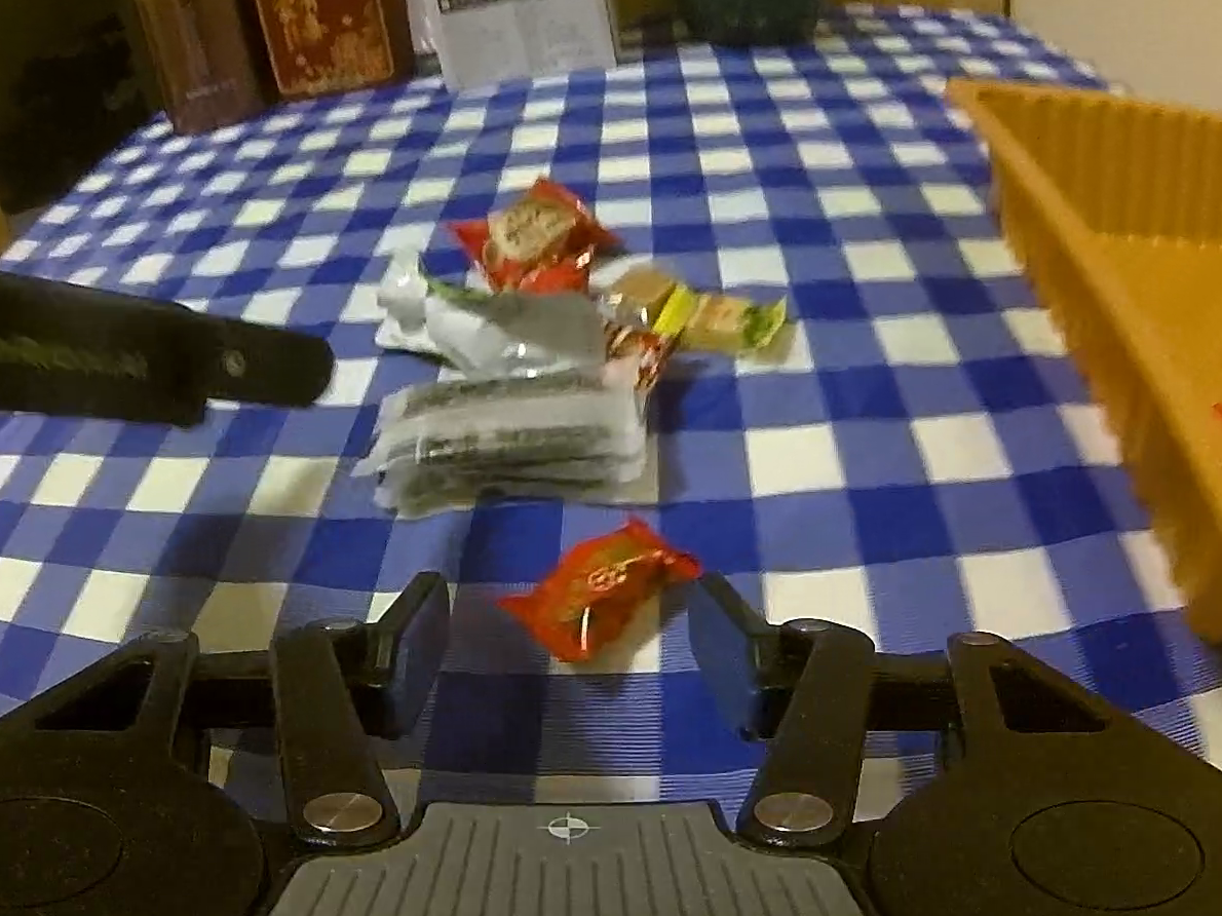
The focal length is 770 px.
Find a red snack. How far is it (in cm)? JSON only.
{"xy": [582, 606], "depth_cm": 18.1}
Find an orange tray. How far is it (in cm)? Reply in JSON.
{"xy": [1205, 263], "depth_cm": 26.6}
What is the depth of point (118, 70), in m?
0.73
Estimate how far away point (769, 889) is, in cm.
4.8
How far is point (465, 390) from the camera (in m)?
0.23
